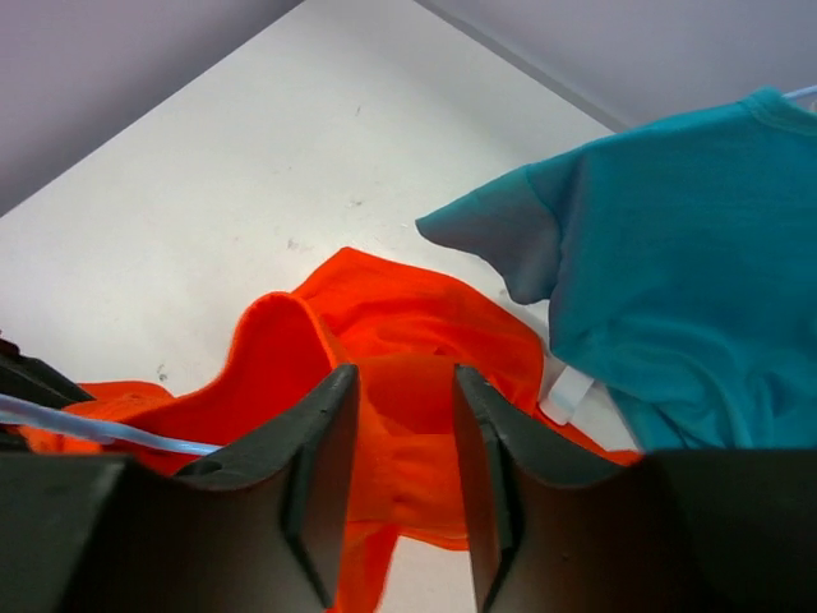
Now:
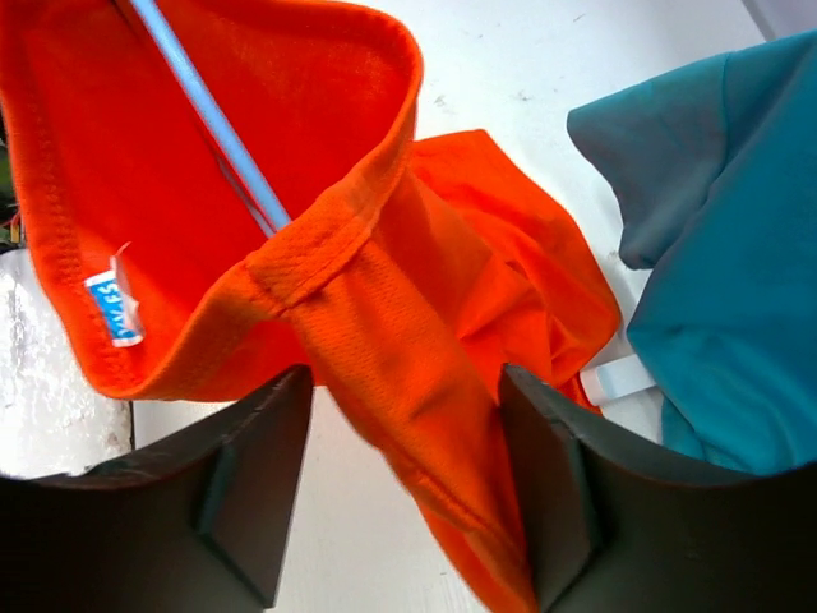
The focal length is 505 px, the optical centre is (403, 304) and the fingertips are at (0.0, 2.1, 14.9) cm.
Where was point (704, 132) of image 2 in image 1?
[535, 216]
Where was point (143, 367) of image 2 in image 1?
out of view
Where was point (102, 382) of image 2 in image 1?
out of view
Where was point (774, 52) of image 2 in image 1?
[559, 164]
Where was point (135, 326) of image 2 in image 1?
out of view
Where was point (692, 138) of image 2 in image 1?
[528, 221]
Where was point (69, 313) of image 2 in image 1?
out of view
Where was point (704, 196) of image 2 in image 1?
[558, 252]
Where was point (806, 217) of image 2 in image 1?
[633, 238]
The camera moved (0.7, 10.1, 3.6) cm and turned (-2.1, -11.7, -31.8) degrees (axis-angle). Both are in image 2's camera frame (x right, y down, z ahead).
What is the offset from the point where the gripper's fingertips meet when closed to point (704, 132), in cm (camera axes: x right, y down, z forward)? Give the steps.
Same point in image 1: (535, 216)
Lens distortion: small
Without the rotation = (535, 216) rotated by (2.1, 11.7, 31.8) degrees = (684, 310)
Shift in y = 310 - 132 = 178 px
Pixels from centre = 310 - 304 = 6 px
Depth = (focal length * move down - pixels from centre * move ahead) / shift = (505 * 10.1 - 6 * 3.6) / 178 = (5100.5 - 21.6) / 178 = 5078.9 / 178 = 28.5 cm
Right of the camera ≈ 17.2 cm
Down from the camera ≈ -9.9 cm
Offset = (right, down, depth) - fingertips = (17.2, -9.9, 28.5) - (0.0, 2.1, 14.9) = (17.2, -12.0, 13.6) cm
Between the fingers? no
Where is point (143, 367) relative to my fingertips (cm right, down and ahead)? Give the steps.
Same point in image 1: out of view, so can't triangulate
Depth by eye ≈ 14.7 cm
Right of the camera = (x - centre x) * depth / focal length = (143 - 403) * 14.7 / 505 = -7.6 cm
Down from the camera = (y - centre y) * depth / focal length = (367 - 304) * 14.7 / 505 = 1.8 cm
Offset = (right, down, depth) - fingertips = (-7.6, 1.8, 14.7) - (0.0, 2.1, 14.9) = (-7.6, -0.3, -0.2) cm
Between the fingers? no
